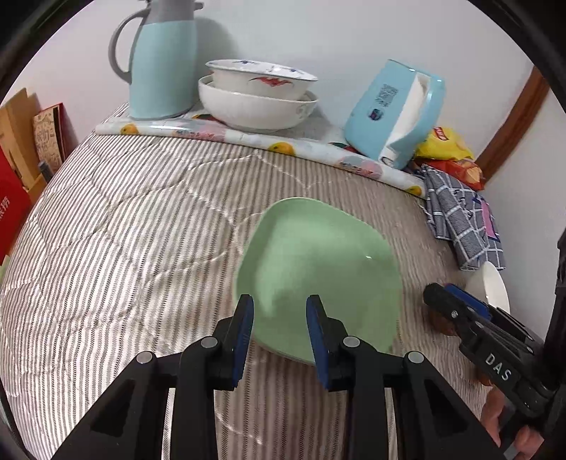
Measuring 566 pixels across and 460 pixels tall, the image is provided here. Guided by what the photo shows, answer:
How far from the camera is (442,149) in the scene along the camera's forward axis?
339 mm

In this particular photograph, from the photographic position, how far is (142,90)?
0.23m

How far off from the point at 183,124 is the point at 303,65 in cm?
26.6

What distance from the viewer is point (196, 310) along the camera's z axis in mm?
167

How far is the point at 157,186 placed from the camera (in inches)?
8.65

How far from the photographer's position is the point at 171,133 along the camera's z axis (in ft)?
0.85

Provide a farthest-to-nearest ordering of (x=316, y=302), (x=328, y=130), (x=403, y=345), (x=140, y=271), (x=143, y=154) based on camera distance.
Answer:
(x=328, y=130) → (x=143, y=154) → (x=403, y=345) → (x=140, y=271) → (x=316, y=302)

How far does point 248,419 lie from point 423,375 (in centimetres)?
13.9

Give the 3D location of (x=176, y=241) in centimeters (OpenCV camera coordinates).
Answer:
(-9.9, -0.5, 19.4)

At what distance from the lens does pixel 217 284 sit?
7.21 inches

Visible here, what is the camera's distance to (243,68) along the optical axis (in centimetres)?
30.0

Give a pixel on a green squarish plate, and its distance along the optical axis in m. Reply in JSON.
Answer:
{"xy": [318, 279], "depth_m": 0.193}

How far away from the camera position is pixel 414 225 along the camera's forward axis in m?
0.30

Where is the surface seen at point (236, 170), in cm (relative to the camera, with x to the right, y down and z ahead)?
(-5.4, -9.5, 26.0)

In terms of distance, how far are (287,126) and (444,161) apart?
0.36 meters

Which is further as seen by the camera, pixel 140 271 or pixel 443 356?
pixel 443 356

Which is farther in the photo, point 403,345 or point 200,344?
point 403,345

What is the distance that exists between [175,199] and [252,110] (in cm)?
14.8

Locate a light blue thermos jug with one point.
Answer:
[161, 60]
